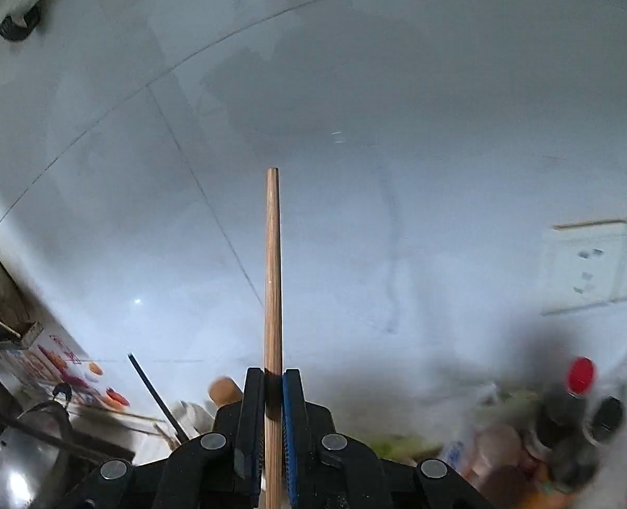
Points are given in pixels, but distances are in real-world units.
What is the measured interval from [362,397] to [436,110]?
293 millimetres

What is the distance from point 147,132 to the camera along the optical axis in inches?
8.21

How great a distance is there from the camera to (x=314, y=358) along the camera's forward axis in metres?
0.311

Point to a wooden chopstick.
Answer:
[272, 275]

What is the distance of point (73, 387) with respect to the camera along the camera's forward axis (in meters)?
0.561

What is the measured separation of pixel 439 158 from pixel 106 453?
0.812 meters

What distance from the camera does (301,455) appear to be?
72 millimetres

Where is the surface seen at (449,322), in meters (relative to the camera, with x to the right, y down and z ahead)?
(0.117, 0.055, 0.255)

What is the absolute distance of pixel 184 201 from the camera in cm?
23.8

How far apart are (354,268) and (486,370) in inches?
7.02

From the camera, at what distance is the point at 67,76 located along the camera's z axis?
183mm

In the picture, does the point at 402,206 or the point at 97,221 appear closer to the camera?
the point at 402,206

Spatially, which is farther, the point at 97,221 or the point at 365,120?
the point at 97,221

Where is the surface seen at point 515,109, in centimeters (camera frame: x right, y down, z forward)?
(12.7, -9.3, 15.9)

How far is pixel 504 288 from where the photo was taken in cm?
22.7

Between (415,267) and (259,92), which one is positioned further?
(415,267)

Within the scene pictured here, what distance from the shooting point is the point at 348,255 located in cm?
24.0

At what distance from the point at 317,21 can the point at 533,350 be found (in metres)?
0.320
